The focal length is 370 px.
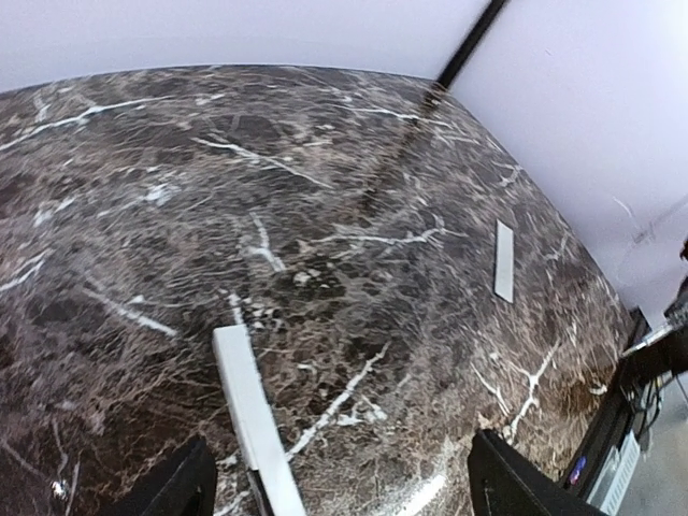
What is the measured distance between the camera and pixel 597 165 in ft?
2.077

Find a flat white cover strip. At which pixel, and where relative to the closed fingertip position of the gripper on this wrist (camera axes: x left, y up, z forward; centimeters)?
(503,259), offset (-23.0, 5.4, 38.2)

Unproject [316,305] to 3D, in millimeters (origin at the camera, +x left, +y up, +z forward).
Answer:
(16, -40, 321)

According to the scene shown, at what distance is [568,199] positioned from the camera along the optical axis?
2.326ft

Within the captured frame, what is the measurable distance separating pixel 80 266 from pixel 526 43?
0.923m

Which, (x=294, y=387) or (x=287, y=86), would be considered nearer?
(x=294, y=387)

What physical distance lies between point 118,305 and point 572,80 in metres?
0.884

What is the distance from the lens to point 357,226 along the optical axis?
0.398 m

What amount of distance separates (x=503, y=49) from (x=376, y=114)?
0.457 m

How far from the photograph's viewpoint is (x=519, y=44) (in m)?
0.686

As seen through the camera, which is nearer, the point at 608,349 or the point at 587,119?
the point at 608,349

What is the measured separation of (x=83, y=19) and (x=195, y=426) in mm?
488

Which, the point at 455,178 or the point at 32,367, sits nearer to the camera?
the point at 32,367

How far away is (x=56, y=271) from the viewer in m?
0.238

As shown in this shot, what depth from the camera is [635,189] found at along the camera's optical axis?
0.576 meters

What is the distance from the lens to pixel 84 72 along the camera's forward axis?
38.2 cm

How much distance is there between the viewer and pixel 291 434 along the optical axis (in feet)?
0.814

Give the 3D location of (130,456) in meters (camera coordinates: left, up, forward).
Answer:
(0.136, -0.130, 0.195)
